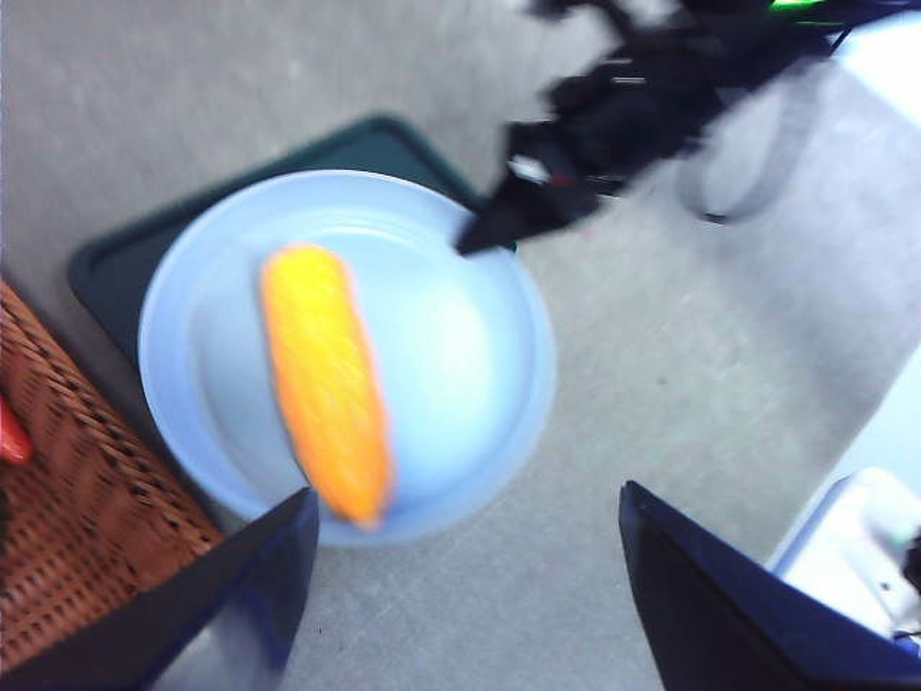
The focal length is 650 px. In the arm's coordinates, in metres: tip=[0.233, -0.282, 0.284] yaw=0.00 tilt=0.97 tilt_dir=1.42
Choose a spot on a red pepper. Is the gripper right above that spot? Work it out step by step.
Red pepper: pixel (17, 449)
Where the gripper would land: (363, 690)
Offset right in the image ≈ -0.184 m
Offset up in the image ≈ 0.100 m
Image right, in the arm's axes = (cos(yaw), sin(yaw)) = (cos(0.00), sin(0.00)) = (1.000, 0.000)
Image up, in the arm's axes = (-sin(yaw), cos(yaw)) = (0.000, 1.000)
Move = offset right * image right + offset up * image up = -0.184 * (1.000, 0.000) + 0.100 * (0.000, 1.000) = (-0.184, 0.100) m
New position = tip + move = (0.233, -0.282) + (-0.184, 0.100) = (0.049, -0.182) m
Distance to move = sqrt((-0.184)^2 + 0.100^2) = 0.209 m
Lined up (within 0.02 m)? 0.209 >= 0.02, so no
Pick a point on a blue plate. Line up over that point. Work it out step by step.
Blue plate: pixel (458, 327)
Where the gripper would land: (363, 690)
Offset right in the image ≈ 0.037 m
Offset up in the image ≈ 0.196 m
Image right, in the arm's axes = (cos(yaw), sin(yaw)) = (cos(0.00), sin(0.00)) = (1.000, 0.000)
Image up, in the arm's axes = (-sin(yaw), cos(yaw)) = (0.000, 1.000)
Move = offset right * image right + offset up * image up = 0.037 * (1.000, 0.000) + 0.196 * (0.000, 1.000) = (0.037, 0.196) m
New position = tip + move = (0.233, -0.282) + (0.037, 0.196) = (0.270, -0.086) m
Distance to move = sqrt(0.037^2 + 0.196^2) = 0.199 m
Lined up already (within 0.02 m)? 0.199 >= 0.02, so no
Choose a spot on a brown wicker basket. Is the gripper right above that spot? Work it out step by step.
Brown wicker basket: pixel (101, 526)
Where the gripper would land: (363, 690)
Offset right in the image ≈ -0.137 m
Offset up in the image ≈ 0.067 m
Image right, in the arm's axes = (cos(yaw), sin(yaw)) = (cos(0.00), sin(0.00)) = (1.000, 0.000)
Image up, in the arm's axes = (-sin(yaw), cos(yaw)) = (0.000, 1.000)
Move = offset right * image right + offset up * image up = -0.137 * (1.000, 0.000) + 0.067 * (0.000, 1.000) = (-0.137, 0.067) m
New position = tip + move = (0.233, -0.282) + (-0.137, 0.067) = (0.096, -0.215) m
Distance to move = sqrt((-0.137)^2 + 0.067^2) = 0.153 m
Lined up (within 0.02 m)? 0.153 >= 0.02, so no
